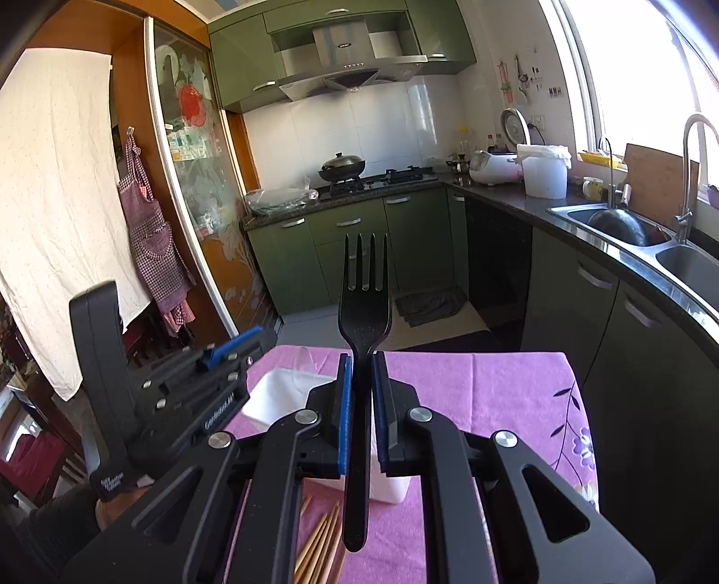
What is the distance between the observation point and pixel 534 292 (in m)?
0.845

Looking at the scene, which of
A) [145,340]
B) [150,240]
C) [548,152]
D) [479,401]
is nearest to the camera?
[479,401]

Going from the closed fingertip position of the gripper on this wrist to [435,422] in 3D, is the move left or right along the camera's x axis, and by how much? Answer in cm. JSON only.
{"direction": "right", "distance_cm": 2.2}

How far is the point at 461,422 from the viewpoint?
323 mm

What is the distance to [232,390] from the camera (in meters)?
0.141

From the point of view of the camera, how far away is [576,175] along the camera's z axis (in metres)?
0.938

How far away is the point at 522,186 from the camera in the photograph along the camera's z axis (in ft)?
3.629

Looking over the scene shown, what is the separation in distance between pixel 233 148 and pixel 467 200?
1.524m

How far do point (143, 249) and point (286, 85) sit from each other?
1228mm

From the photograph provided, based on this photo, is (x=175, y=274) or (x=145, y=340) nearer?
(x=175, y=274)

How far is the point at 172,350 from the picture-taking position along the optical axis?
199.7 cm

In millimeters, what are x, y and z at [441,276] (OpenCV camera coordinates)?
(578, -134, 1847)

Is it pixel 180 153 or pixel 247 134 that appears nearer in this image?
pixel 180 153

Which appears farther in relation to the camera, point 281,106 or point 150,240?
point 281,106

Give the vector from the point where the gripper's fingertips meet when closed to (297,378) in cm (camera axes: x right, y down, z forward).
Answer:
(-5.9, 4.2, 12.6)

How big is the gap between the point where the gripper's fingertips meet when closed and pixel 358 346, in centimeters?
1.7

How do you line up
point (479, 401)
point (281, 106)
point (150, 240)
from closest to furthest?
1. point (479, 401)
2. point (150, 240)
3. point (281, 106)

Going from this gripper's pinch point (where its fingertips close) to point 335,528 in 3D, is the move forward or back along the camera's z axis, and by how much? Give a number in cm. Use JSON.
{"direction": "forward", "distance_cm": 9.9}

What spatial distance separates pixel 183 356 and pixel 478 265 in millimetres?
1410

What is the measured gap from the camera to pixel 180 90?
0.920m

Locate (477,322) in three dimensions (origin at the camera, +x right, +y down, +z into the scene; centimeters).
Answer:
(72.3, 15.6, 155.8)

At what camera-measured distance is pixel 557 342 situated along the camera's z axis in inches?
28.73

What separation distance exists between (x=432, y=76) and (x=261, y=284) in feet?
6.773

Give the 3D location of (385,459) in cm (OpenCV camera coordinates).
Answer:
(0.8, 4.5, 6.6)

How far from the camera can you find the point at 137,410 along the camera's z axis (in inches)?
3.92

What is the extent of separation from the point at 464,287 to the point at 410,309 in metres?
0.386

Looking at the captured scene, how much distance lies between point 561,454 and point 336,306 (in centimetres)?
175.9
